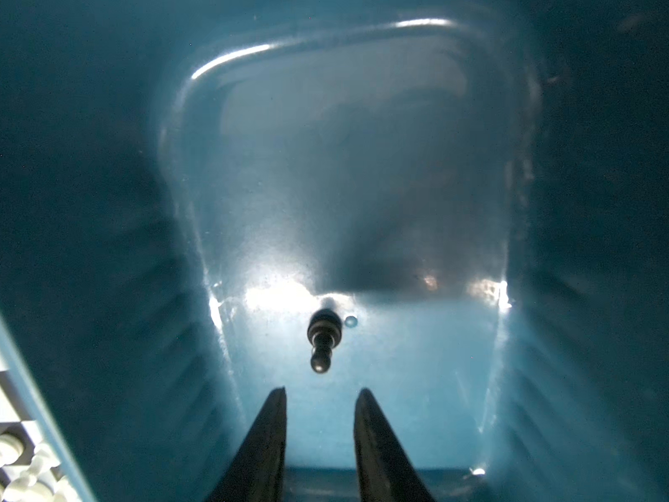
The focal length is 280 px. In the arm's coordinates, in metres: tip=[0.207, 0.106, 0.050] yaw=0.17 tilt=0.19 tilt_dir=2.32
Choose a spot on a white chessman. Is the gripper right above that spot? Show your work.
White chessman: pixel (6, 448)
Where the gripper would land: (324, 365)
Offset right in the image ≈ -0.174 m
Offset up in the image ≈ -0.070 m
Image right, in the arm's axes = (cos(yaw), sin(yaw)) = (cos(0.17), sin(0.17)) = (0.986, 0.169)
Image up, in the arm's axes = (-sin(yaw), cos(yaw)) = (-0.169, 0.986)
Move = offset right * image right + offset up * image up = -0.174 * (0.986, 0.169) + (-0.070) * (-0.169, 0.986) = (-0.160, -0.098) m
Goal = tip + move = (0.207, 0.106) + (-0.160, -0.098) = (0.047, 0.008) m
Length of the move = sqrt((-0.160)^2 + (-0.098)^2) = 0.188 m
Lined up (within 0.02 m)? 0.188 >= 0.02, so no
